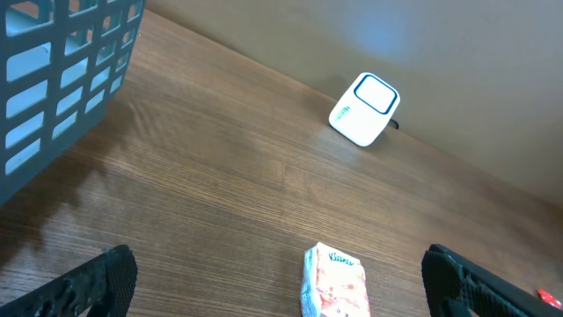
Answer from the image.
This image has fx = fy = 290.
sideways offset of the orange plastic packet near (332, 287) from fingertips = 4.3 centimetres right
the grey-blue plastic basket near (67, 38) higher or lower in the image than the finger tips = Higher
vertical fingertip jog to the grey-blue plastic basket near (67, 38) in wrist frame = 6.4 centimetres up
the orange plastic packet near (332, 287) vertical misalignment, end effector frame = 12.9 centimetres down
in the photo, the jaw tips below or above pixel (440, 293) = Above
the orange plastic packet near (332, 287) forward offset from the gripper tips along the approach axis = 9.6 centimetres
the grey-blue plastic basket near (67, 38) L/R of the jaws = Left
